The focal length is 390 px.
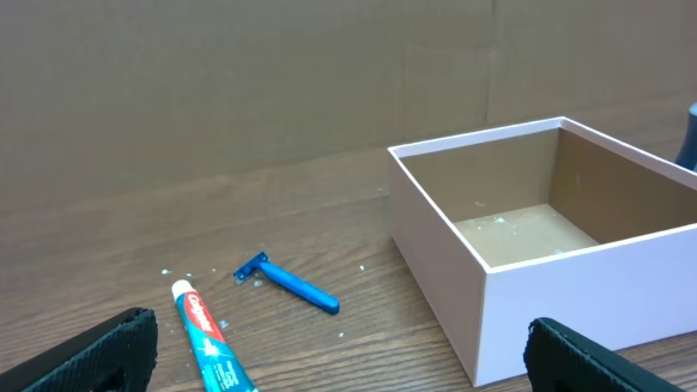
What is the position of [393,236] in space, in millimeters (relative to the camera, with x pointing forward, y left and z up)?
(418, -48, -43)

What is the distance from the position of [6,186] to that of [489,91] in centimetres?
74.8

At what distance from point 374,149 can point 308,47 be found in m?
0.187

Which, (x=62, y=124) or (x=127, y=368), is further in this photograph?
(x=62, y=124)

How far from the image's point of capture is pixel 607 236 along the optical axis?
0.358 meters

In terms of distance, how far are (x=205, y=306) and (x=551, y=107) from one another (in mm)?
642

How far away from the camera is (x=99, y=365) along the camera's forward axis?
2.88 inches

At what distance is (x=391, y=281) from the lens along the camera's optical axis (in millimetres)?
360

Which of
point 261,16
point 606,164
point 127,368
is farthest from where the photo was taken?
point 261,16

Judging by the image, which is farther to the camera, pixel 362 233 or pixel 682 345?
pixel 362 233

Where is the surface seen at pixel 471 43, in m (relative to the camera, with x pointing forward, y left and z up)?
(0.598, -0.188, 0.233)

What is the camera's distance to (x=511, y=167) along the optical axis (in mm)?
408

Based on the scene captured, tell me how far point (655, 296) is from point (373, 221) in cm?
26.2

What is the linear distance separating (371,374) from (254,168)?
0.412 metres

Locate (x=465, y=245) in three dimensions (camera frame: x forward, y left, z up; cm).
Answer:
(22.8, -6.8, -2.9)

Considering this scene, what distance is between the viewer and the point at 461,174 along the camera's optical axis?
398mm

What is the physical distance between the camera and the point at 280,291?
1.185ft

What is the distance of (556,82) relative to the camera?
662mm

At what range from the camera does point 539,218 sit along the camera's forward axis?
0.422 metres

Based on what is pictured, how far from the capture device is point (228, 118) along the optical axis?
56.8 cm

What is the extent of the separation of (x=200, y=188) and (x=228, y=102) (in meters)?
0.133

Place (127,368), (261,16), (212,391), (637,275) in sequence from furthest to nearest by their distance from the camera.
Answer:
(261,16)
(212,391)
(637,275)
(127,368)

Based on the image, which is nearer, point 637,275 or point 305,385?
point 637,275
